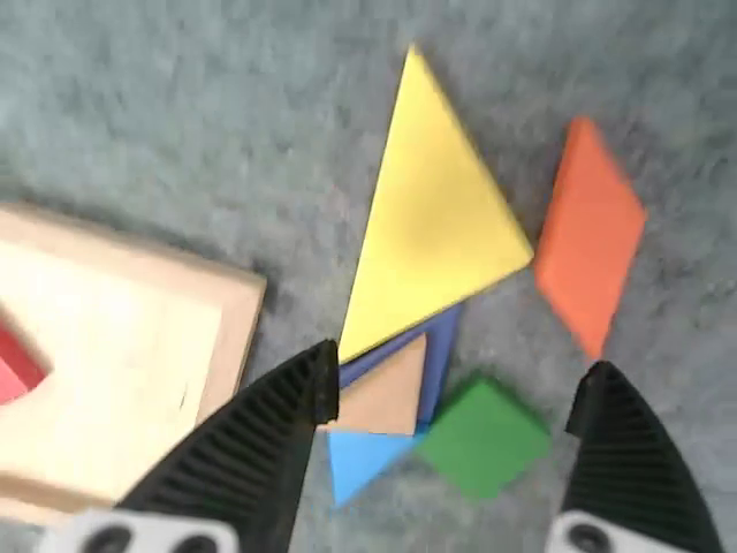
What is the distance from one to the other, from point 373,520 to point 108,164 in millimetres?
159

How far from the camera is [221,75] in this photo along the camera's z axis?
14.5 centimetres

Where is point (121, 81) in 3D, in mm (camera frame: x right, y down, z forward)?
(-67, -53, 147)

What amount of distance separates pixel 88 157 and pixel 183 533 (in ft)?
0.400

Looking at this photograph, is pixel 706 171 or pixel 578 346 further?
pixel 578 346

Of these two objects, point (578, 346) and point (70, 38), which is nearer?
point (70, 38)

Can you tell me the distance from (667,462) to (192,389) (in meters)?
0.144

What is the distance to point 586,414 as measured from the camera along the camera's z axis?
9.9 centimetres

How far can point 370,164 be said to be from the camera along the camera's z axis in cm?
15.3

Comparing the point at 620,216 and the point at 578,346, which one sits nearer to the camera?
the point at 620,216

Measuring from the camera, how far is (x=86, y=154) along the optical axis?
15.4cm

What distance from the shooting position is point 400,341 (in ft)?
0.544

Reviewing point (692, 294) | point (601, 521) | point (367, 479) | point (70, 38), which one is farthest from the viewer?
point (367, 479)

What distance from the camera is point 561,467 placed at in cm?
19.2

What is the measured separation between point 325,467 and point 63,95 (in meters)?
0.150

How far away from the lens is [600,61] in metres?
0.141

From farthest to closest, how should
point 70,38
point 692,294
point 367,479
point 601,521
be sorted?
point 367,479 > point 692,294 > point 70,38 > point 601,521

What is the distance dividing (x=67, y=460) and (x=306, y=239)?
0.417ft

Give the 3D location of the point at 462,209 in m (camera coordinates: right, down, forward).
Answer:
(0.028, -0.018, 0.149)

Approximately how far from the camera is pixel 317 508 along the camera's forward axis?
20.4 cm

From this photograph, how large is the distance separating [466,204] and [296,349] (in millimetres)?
75

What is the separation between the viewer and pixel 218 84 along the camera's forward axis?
146 millimetres

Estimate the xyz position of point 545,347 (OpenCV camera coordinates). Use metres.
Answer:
(0.060, 0.025, 0.173)
